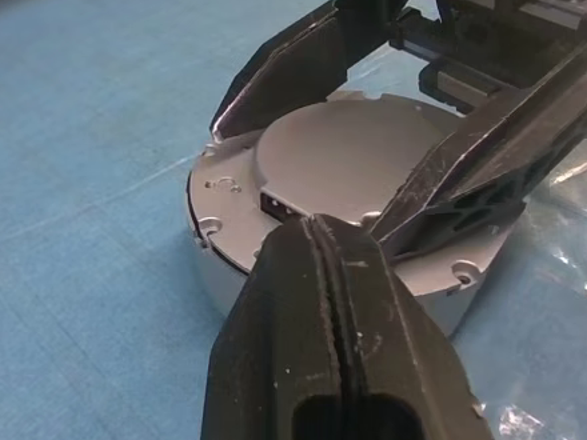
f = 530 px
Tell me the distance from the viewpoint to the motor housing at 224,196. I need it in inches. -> I'd estimate 5.7 inches.
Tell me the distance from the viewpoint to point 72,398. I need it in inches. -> I'd estimate 5.6 inches.
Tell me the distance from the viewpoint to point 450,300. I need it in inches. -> I'd estimate 5.0 inches.
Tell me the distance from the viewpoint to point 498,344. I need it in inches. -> I'd estimate 6.1 inches.
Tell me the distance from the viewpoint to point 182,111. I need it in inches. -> I'd estimate 9.8 inches.
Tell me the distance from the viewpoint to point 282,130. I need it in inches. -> I'd estimate 6.1 inches.
